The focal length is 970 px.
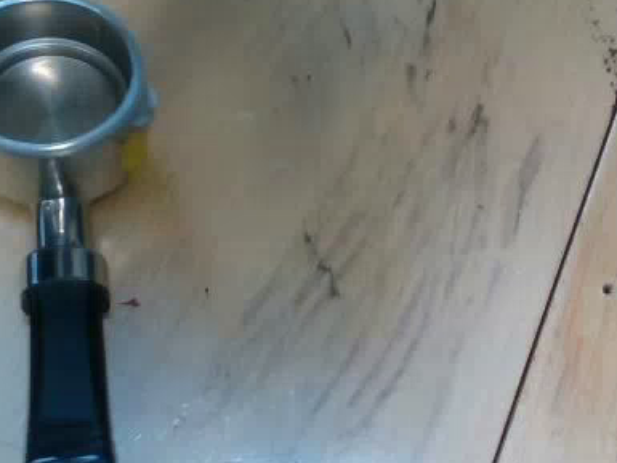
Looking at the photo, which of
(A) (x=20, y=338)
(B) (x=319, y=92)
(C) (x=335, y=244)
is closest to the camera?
(A) (x=20, y=338)

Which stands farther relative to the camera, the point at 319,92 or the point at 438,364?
the point at 319,92

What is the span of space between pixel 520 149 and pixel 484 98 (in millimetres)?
23

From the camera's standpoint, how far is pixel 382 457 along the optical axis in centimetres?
29.3

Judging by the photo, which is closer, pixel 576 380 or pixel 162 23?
pixel 576 380

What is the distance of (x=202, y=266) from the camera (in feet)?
1.03

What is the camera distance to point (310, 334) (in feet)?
1.01

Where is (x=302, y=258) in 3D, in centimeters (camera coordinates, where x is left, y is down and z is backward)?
(0.2, 0.9, -31.8)

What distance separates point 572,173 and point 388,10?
88 millimetres

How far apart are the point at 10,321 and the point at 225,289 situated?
0.07 m

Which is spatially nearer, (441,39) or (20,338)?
(20,338)

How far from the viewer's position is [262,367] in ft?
0.99

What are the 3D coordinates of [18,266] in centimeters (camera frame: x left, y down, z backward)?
(9.3, 1.1, -30.8)

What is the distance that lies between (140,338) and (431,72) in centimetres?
14.0

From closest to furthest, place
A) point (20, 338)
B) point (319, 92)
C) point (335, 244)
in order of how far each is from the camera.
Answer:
point (20, 338) → point (335, 244) → point (319, 92)

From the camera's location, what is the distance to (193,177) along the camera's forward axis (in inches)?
12.86

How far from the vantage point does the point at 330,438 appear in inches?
11.59

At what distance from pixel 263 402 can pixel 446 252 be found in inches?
3.13

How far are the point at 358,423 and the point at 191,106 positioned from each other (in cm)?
12.3

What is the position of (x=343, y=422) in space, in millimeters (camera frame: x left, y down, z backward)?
(-11, 59, -297)

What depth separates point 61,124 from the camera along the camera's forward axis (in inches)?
12.35

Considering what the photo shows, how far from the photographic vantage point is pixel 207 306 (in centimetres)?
30.8

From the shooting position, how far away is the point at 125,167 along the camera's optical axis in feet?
1.02
